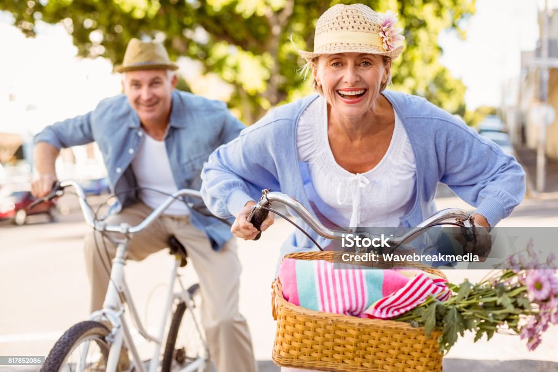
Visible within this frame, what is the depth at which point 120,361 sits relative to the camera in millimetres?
3270

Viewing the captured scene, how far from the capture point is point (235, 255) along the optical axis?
3.81m

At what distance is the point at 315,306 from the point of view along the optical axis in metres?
1.85

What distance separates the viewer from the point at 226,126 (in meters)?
3.79

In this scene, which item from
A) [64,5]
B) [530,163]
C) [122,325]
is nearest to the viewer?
[122,325]

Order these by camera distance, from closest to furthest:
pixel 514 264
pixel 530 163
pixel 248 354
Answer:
pixel 514 264 → pixel 248 354 → pixel 530 163

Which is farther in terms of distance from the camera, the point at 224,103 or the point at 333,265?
the point at 224,103

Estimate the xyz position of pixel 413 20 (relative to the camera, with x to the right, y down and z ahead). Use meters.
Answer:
(3.32, -4.07, 16.06)

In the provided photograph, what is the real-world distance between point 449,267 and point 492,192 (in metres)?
0.30

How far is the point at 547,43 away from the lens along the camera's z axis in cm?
2139

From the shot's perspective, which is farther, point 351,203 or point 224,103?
point 224,103

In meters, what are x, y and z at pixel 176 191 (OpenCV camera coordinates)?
(-0.60, 0.03, 3.80)

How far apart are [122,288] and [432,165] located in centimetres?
161

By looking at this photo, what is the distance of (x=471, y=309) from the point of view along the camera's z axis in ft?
5.64

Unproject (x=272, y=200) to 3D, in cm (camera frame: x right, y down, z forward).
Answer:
(-2, 5, 220)

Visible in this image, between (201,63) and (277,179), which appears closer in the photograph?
(277,179)

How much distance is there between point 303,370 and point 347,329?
0.54 m

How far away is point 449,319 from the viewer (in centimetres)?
170

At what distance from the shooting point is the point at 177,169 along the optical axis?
3.72m

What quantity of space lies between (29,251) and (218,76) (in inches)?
314

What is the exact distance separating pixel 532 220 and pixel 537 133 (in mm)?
25846

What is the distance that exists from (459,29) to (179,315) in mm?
15967

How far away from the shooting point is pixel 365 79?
7.57ft
